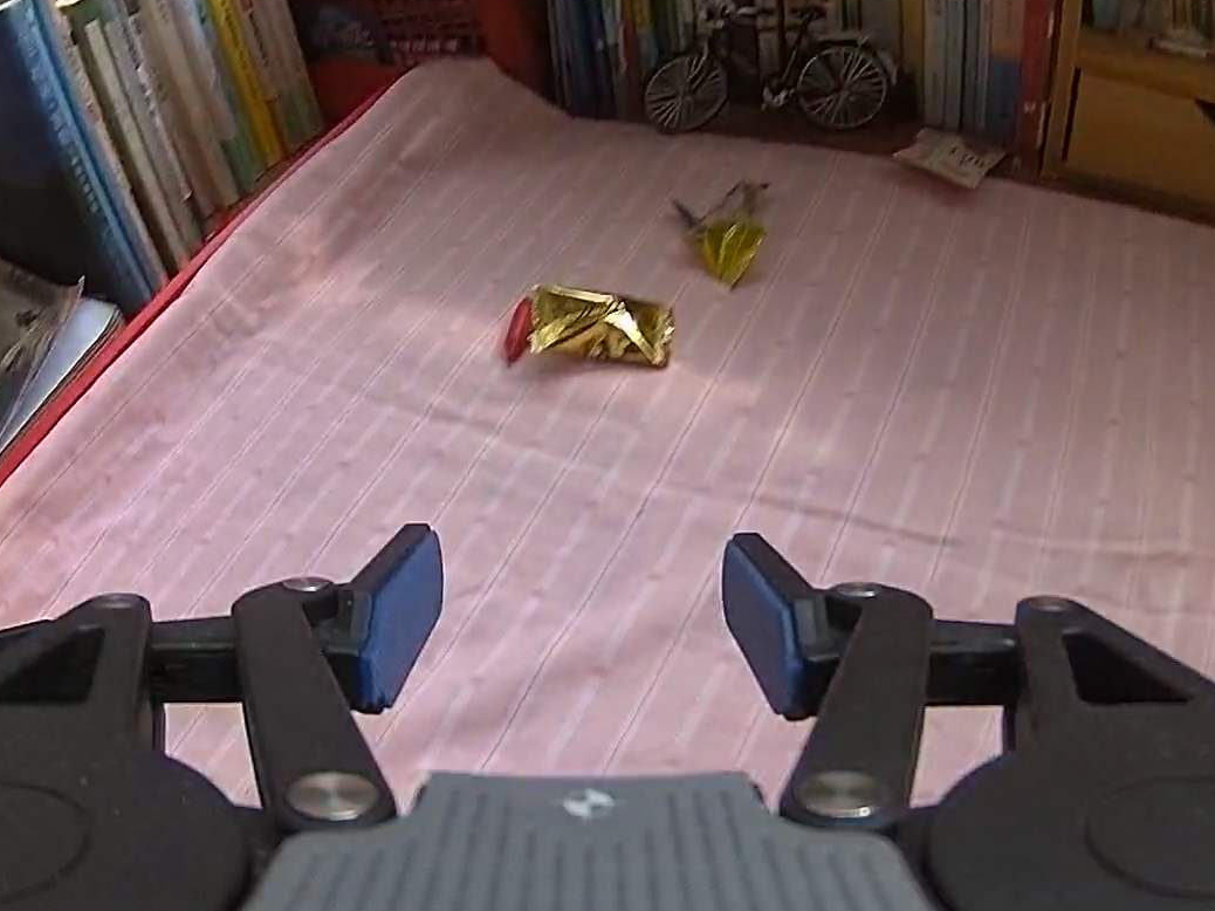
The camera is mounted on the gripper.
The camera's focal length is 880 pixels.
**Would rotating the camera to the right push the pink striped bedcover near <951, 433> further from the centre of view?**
no

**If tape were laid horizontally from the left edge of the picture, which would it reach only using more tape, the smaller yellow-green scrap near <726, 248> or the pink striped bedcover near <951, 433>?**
the pink striped bedcover

